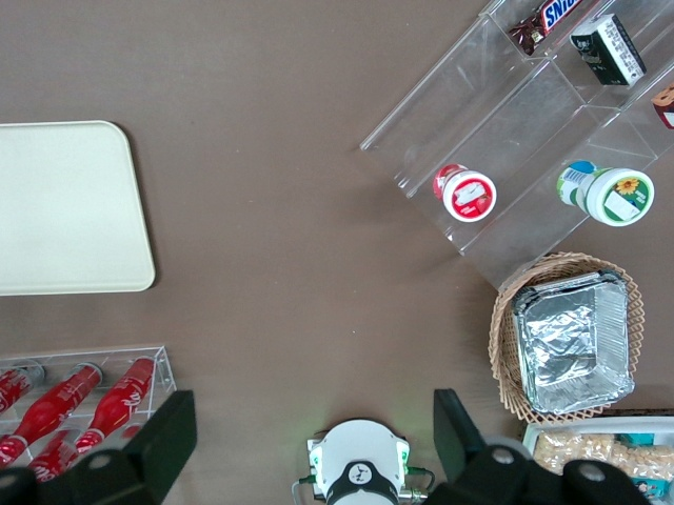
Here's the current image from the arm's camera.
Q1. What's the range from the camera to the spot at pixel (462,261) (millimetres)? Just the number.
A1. 647

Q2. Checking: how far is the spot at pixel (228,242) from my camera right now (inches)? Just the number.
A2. 25.0

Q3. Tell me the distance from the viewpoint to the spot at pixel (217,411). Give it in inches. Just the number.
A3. 29.2

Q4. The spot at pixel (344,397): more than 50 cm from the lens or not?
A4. Yes

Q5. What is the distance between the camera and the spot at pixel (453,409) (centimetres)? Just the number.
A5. 12.2

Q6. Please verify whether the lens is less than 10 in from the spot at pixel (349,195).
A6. No

